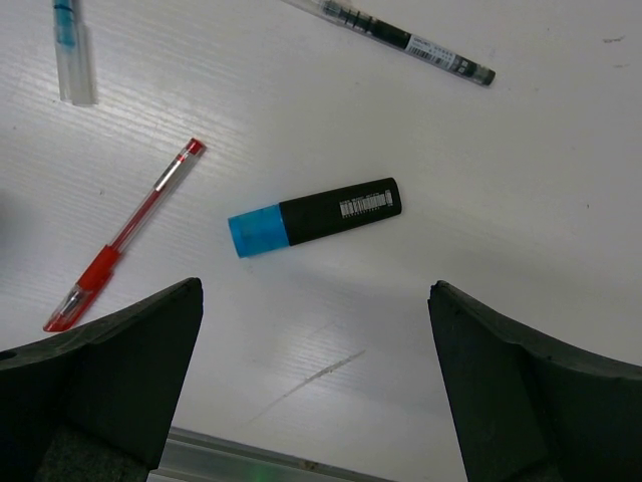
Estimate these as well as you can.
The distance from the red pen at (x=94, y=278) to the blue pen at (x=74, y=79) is 5 inches.
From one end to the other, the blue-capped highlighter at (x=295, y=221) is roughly 4 inches.
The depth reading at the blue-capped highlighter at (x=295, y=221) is 9 inches.
